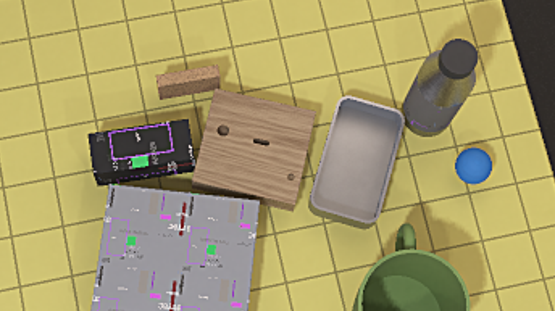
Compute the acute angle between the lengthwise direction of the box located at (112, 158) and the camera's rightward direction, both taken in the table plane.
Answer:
Roughly 10°
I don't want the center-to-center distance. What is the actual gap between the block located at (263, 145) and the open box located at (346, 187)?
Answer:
Roughly 0.011m
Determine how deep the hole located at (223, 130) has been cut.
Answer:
Roughly 0.009m
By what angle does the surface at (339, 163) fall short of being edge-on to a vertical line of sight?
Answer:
Roughly 90°
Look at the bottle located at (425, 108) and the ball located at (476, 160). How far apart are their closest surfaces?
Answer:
Roughly 0.027m
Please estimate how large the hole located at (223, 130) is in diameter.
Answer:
Roughly 0.011m
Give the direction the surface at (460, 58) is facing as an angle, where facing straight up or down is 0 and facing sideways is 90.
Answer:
Roughly 0°
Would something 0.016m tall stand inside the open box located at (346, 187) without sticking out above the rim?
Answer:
Yep
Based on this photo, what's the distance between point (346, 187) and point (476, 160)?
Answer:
Roughly 0.118m
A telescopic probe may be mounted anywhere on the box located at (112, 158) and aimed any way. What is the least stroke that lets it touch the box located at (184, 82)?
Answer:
Roughly 0.035m
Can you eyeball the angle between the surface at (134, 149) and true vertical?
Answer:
Roughly 90°
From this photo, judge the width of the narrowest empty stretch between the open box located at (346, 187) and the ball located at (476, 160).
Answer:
Roughly 0.054m
